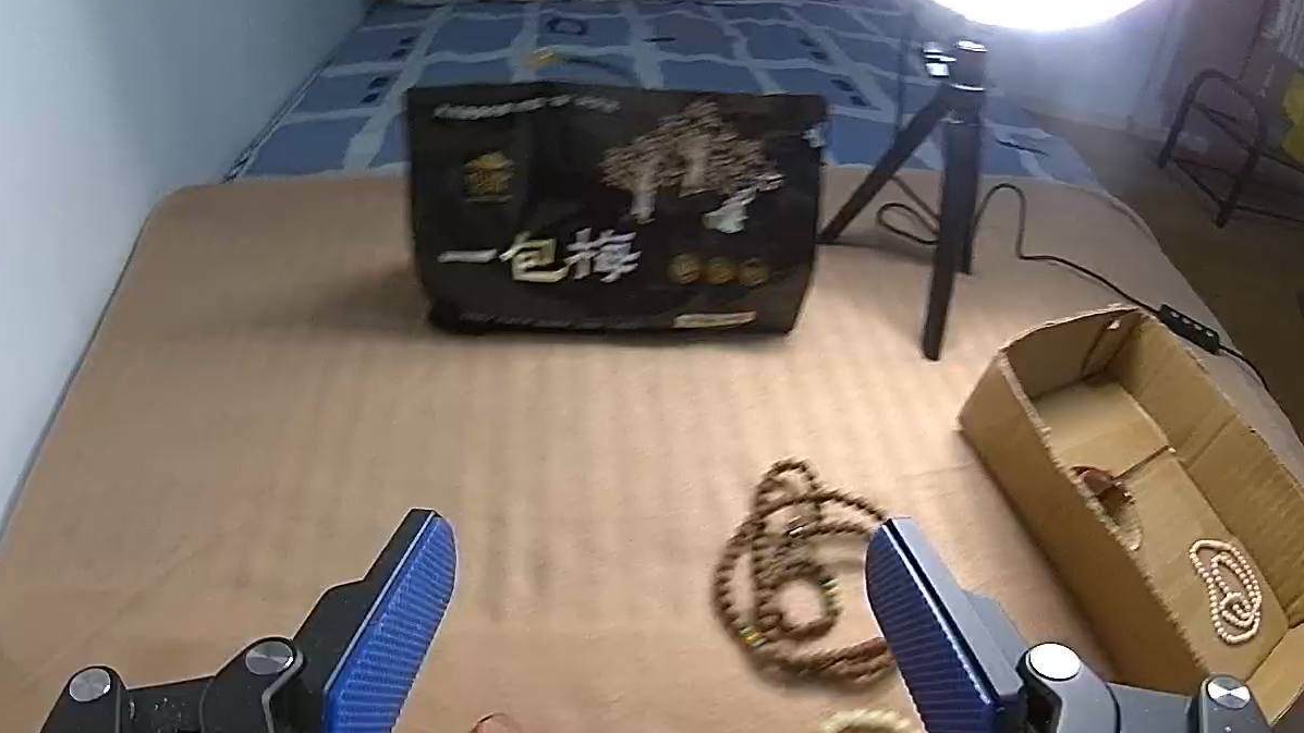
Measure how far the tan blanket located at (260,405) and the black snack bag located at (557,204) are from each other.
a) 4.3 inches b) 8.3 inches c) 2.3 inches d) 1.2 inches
b)
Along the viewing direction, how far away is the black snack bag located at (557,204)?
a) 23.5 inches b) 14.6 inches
b)
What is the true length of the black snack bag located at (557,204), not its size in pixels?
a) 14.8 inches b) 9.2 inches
b)
